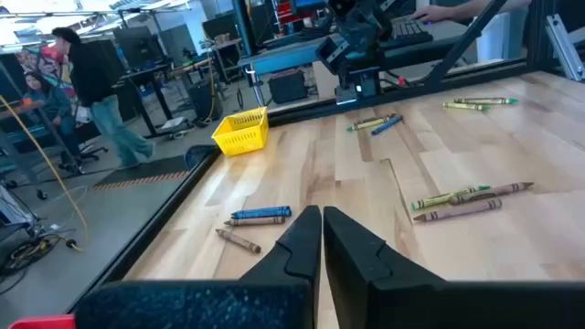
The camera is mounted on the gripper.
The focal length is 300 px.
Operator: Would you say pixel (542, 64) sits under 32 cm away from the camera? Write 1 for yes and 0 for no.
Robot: 0
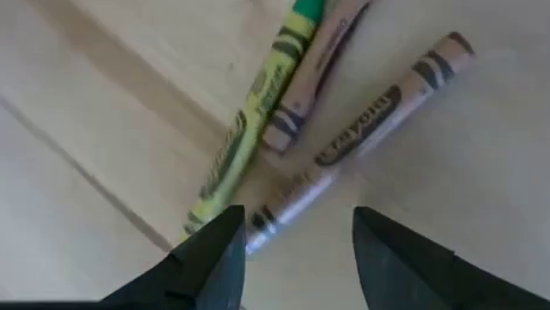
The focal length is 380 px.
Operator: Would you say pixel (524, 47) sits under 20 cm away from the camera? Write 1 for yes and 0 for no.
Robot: 1
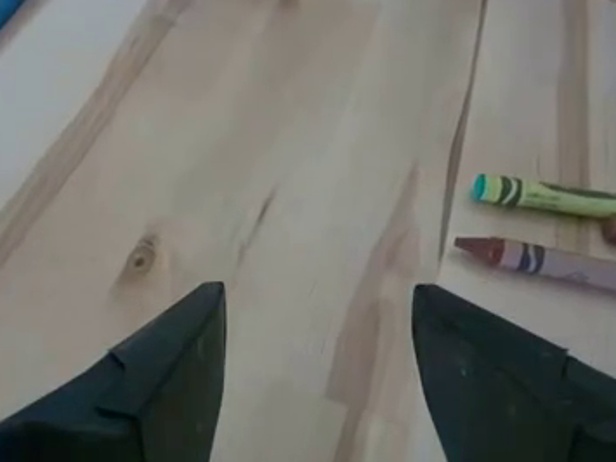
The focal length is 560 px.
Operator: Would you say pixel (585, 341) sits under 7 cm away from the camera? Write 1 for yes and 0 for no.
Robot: 0
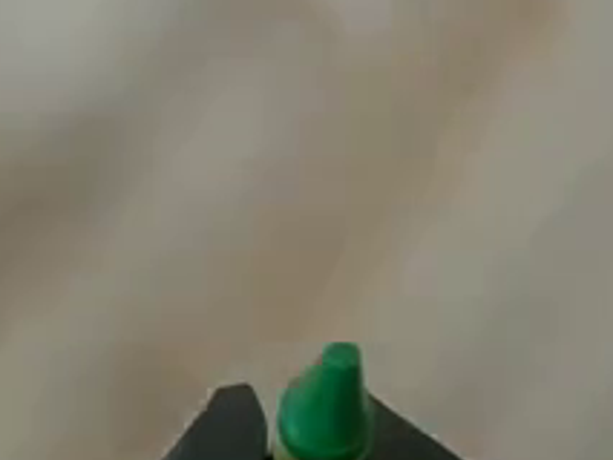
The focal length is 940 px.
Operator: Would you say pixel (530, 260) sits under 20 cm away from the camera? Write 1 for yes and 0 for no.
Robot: 0
